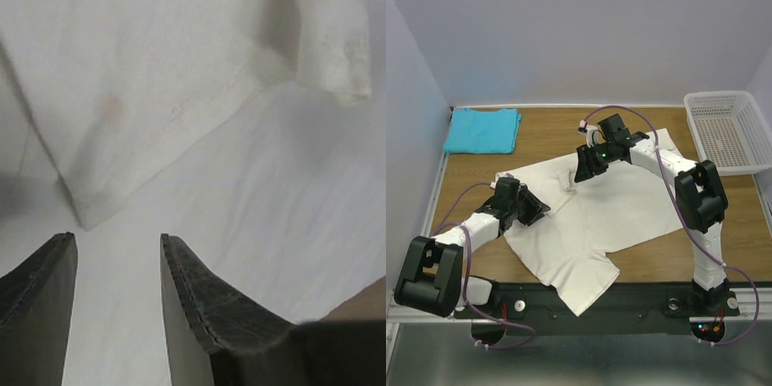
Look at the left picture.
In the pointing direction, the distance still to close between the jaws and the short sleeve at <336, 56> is 6.5 centimeters.
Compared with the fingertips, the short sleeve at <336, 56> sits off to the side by 8.0 centimeters to the right.
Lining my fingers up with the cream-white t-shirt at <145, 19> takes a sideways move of 0.9 centimeters to the right.
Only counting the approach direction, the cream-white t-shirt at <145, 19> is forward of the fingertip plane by 5.7 centimeters.
